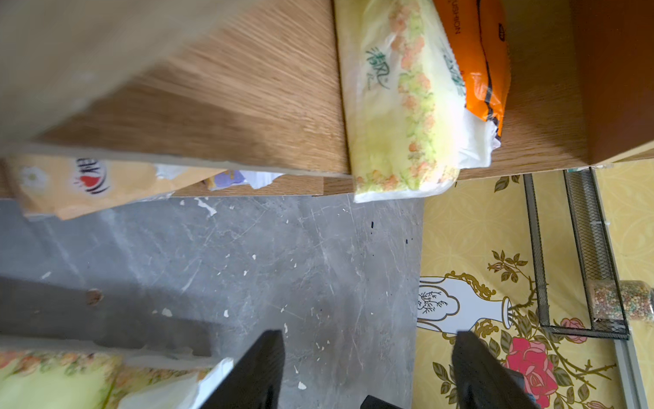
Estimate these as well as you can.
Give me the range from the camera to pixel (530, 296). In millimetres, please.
636mm
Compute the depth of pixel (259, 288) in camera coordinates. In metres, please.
0.331m
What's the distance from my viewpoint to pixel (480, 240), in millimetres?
746mm
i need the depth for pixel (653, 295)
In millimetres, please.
431mm
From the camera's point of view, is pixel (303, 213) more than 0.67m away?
No
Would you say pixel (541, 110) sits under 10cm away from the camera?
No
